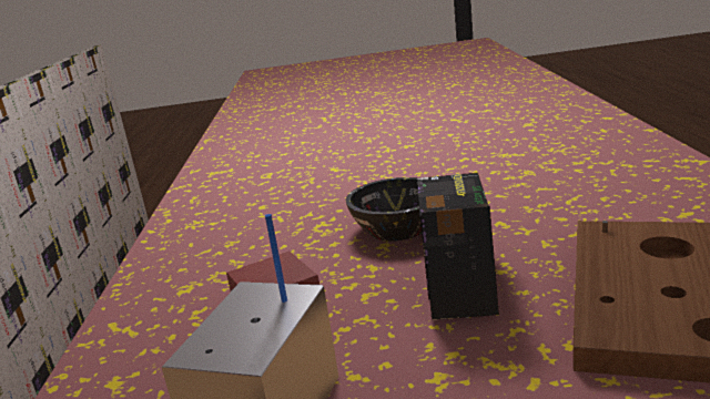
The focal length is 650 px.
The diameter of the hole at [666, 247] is 38 millimeters.
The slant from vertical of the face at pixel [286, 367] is 0°.
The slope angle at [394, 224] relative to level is 67°.
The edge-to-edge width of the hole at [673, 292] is 16 millimeters.
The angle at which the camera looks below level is 21°.
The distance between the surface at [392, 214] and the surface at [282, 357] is 255 millimeters.
